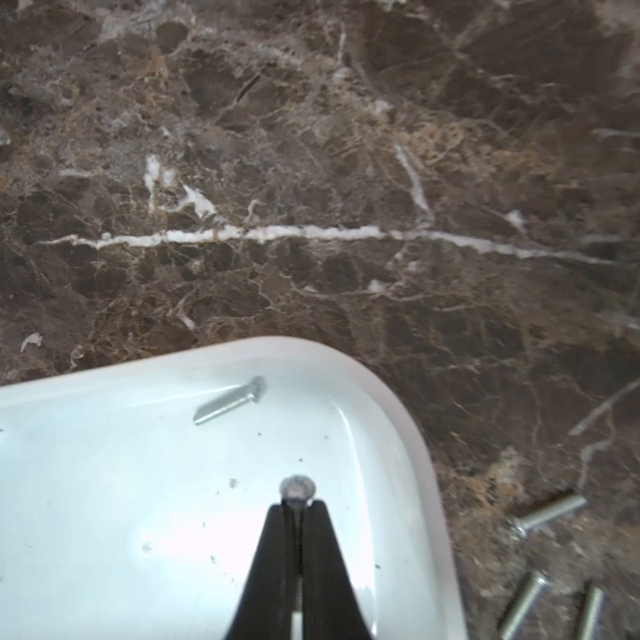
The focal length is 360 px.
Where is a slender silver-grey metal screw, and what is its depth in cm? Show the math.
Pixel: (246, 394)
Opposite edges: (193, 422), (262, 386)
Span in pixels = sqrt((262 - 193)^2 + (422 - 386)^2) = 78 px
Physical span: about 3.7 cm
Depth = focal length * physical span / span in pixels = 360 * 3.7 / 78 = 17.1 cm
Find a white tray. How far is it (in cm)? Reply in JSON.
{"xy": [39, 510], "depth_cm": 17.6}
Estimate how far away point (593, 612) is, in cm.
15.6
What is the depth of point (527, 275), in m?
0.168
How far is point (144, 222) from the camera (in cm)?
18.2
